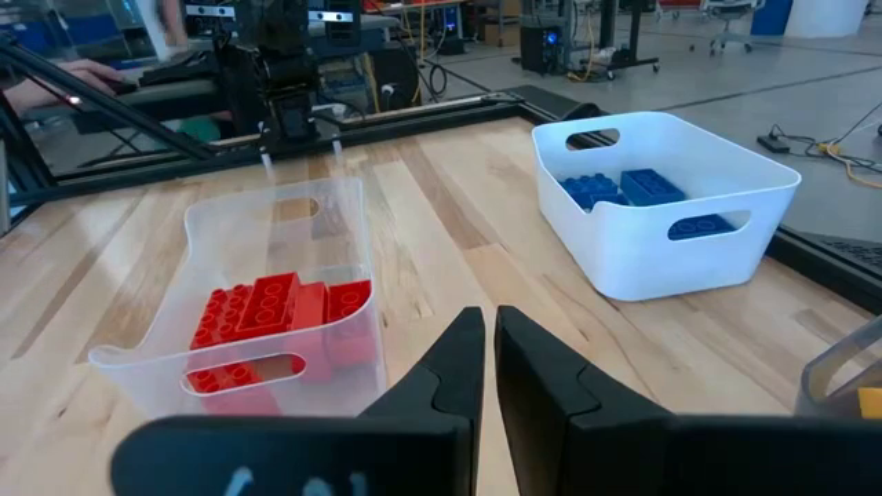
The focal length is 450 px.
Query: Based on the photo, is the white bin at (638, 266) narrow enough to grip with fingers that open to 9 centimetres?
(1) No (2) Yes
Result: 1
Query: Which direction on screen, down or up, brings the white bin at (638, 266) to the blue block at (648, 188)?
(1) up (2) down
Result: 1
